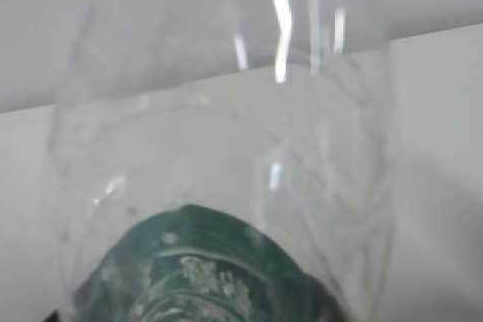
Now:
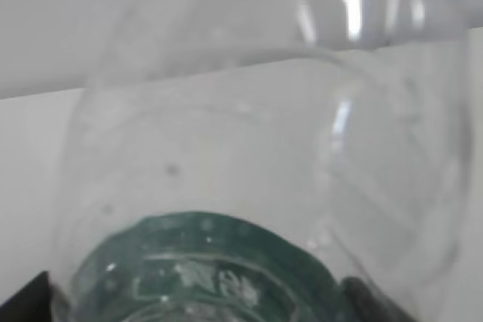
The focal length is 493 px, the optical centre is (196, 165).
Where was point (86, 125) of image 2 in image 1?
[46, 148]
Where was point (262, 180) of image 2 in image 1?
[211, 201]
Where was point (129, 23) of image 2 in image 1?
[88, 46]
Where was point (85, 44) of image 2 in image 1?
[45, 66]
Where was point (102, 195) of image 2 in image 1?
[61, 221]
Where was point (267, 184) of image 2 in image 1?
[215, 205]
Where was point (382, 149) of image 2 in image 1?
[323, 166]
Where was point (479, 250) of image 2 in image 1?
[398, 265]
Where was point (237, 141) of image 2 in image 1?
[190, 161]
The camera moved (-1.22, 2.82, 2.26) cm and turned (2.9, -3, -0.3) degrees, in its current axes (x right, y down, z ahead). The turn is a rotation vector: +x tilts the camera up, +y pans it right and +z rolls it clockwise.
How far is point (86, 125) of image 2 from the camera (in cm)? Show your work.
In image 1: (46, 148)
Lens distortion: small
Without the rotation = (46, 148) rotated by (-2.9, 3, 0.3) degrees = (74, 172)
Disparity in y = 172 - 125 = 47 px
Pixels from centre = 172 - 165 = 7 px
Depth = (focal length * move down - pixels from centre * move ahead) / disparity = (493 * 2.82 - 7 * 2.26) / 47 = (1390.26 - 15.82) / 47 = 1374.44 / 47 = 29.2 cm
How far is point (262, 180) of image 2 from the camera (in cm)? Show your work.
In image 1: (211, 201)
Lens distortion: small
Without the rotation = (211, 201) rotated by (-2.9, 3, 0.3) degrees = (237, 226)
Disparity in y = 226 - 180 = 46 px
Pixels from centre = 226 - 165 = 61 px
Depth = (focal length * move down - pixels from centre * move ahead) / disparity = (493 * 2.82 - 61 * 2.26) / 46 = (1390.26 - 137.86) / 46 = 1252.4 / 46 = 27.2 cm
